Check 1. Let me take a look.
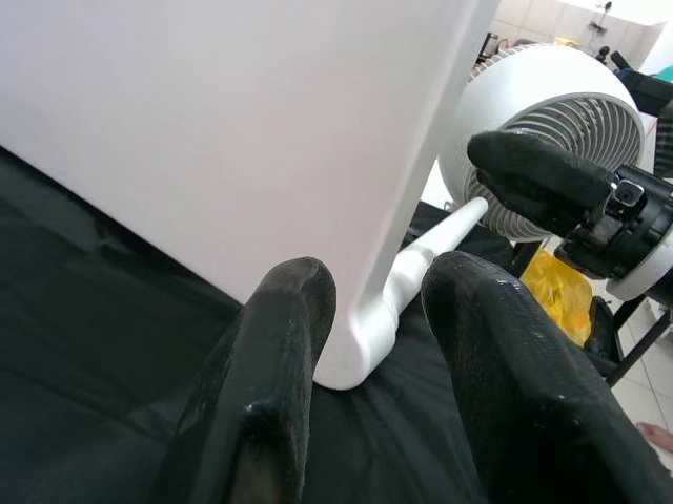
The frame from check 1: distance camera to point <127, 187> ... 263 millimetres
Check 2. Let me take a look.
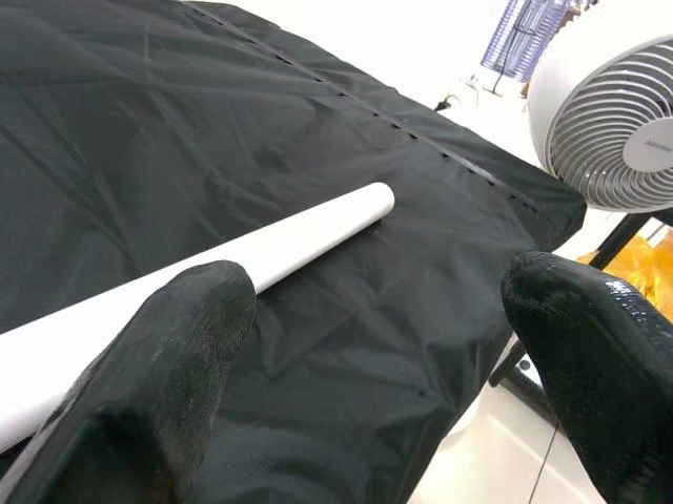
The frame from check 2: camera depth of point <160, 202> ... 253 millimetres
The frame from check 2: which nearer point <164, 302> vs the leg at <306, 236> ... Point <164, 302>
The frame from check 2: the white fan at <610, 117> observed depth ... 431 millimetres
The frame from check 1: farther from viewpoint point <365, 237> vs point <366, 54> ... Point <365, 237>
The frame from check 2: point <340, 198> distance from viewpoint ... 277 millimetres
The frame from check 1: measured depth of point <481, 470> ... 71 millimetres
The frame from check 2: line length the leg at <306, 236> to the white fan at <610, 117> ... 372 millimetres
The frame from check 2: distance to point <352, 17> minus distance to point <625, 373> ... 799 millimetres
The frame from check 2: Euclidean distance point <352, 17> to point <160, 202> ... 761 millimetres
